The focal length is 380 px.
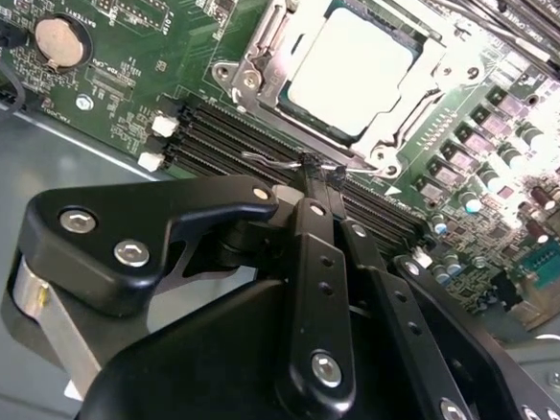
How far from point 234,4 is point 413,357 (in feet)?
0.478

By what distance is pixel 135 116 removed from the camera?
0.185 m

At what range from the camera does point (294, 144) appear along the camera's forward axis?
0.186m

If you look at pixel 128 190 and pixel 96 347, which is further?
pixel 128 190

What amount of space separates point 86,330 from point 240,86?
0.422ft

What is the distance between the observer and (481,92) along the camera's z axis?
16.6 centimetres

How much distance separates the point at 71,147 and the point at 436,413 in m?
0.186

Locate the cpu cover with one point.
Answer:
(267, 42)

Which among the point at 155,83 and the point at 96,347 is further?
the point at 155,83

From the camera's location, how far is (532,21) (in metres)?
0.148

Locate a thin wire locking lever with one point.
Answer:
(287, 164)

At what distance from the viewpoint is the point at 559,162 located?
7.19 inches

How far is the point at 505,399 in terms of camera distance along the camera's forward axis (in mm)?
78

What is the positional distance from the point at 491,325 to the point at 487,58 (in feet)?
0.520

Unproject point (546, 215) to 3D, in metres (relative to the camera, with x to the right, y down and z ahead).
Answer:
(0.142, 0.003, 0.199)

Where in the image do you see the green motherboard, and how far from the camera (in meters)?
(132,69), 0.172 meters

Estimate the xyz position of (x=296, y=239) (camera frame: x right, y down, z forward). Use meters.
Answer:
(0.004, 0.008, 0.100)

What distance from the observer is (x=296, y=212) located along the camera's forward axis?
11.6 centimetres

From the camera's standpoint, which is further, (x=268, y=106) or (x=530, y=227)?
(x=530, y=227)

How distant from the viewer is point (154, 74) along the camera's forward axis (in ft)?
0.566
